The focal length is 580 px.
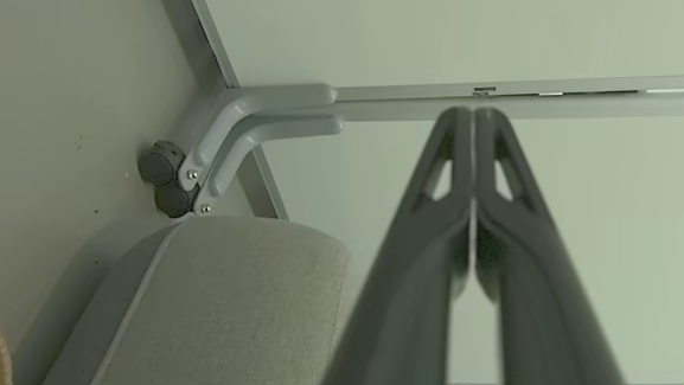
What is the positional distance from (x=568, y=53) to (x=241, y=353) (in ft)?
1.944

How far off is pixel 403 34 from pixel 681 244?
0.722m

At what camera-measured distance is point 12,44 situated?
0.667m

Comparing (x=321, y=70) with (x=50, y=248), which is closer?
(x=50, y=248)

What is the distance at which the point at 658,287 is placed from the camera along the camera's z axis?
1.209 metres

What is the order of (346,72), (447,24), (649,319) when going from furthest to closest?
(649,319), (346,72), (447,24)

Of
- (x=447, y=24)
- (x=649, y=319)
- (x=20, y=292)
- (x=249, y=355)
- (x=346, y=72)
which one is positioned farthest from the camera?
(x=649, y=319)

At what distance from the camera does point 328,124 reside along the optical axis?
1002 mm

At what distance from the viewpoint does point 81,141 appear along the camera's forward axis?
0.779 m

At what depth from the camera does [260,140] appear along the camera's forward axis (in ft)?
3.432

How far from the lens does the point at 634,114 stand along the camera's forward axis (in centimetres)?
87.6

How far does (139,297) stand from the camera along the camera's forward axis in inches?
27.62

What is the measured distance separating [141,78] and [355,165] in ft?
1.270

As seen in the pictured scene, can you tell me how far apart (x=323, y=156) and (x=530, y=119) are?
1.247ft

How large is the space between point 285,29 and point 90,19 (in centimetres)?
25.6

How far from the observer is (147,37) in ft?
2.916

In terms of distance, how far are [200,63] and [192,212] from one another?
25.4 cm

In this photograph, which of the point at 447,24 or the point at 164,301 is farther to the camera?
the point at 447,24

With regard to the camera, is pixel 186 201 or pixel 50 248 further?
pixel 186 201

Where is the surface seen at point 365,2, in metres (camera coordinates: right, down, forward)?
(0.032, -0.273, 0.825)

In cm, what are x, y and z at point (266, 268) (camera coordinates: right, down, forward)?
(-8.1, 8.2, 70.1)

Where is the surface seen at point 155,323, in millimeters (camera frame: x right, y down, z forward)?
(-186, 132, 670)

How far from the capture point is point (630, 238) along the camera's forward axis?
1.106 metres
